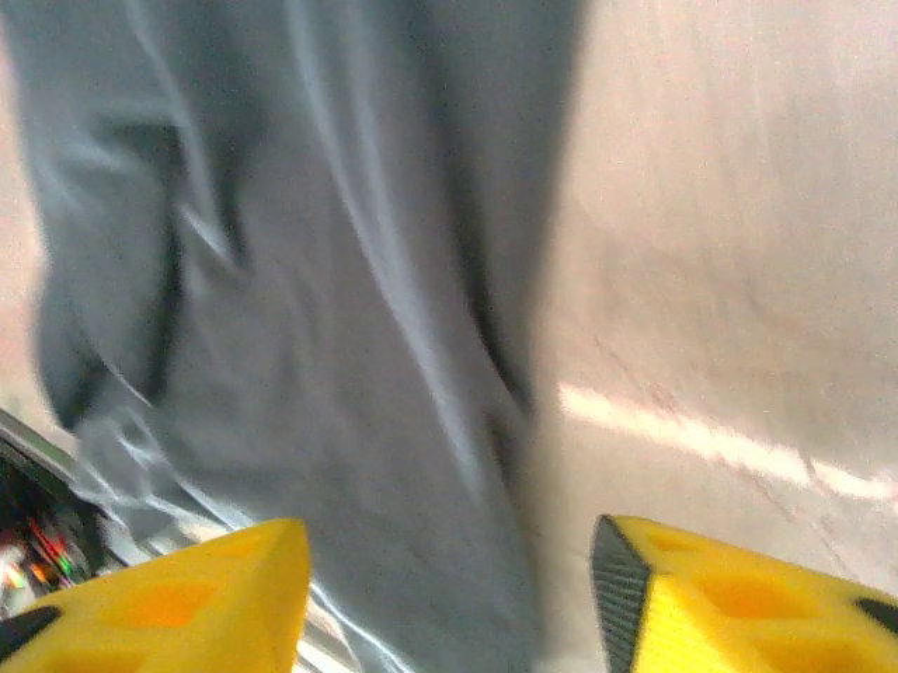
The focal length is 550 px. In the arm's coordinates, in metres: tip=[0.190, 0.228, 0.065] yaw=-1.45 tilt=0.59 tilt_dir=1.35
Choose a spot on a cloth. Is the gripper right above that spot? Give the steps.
Cloth: pixel (295, 192)
Going straight down, the gripper lands at: (570, 424)
Gap right in the picture ≈ -0.081 m
Gap up in the picture ≈ 0.057 m
Picture right, in the arm's axes = (cos(yaw), sin(yaw)) = (cos(-1.45), sin(-1.45)) = (0.121, -0.993)
Picture up, in the arm's axes = (-sin(yaw), cos(yaw)) = (0.993, 0.121)
Move = gap right × picture right + gap up × picture up = -0.081 × (0.121, -0.993) + 0.057 × (0.993, 0.121) = (0.047, 0.087) m
Target = tip + move = (0.190, 0.228) + (0.047, 0.087) = (0.237, 0.315) m
Length of the move = √(0.047² + 0.087²) = 0.099 m
Lined up (within 0.02 m)? 0.099 ≥ 0.02, so no
